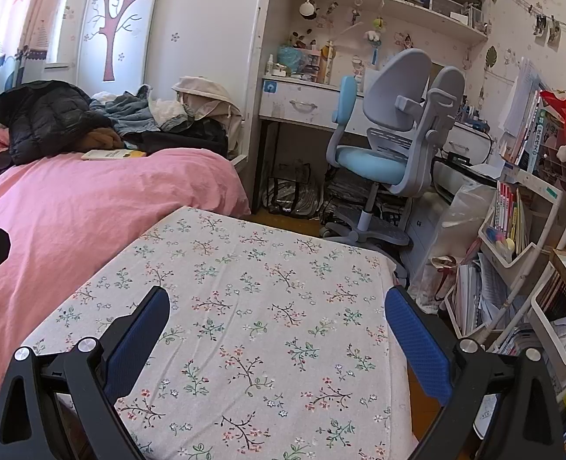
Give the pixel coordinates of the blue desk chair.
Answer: column 382, row 139
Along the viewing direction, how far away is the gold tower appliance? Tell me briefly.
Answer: This image doesn't seem to have a gold tower appliance in it.
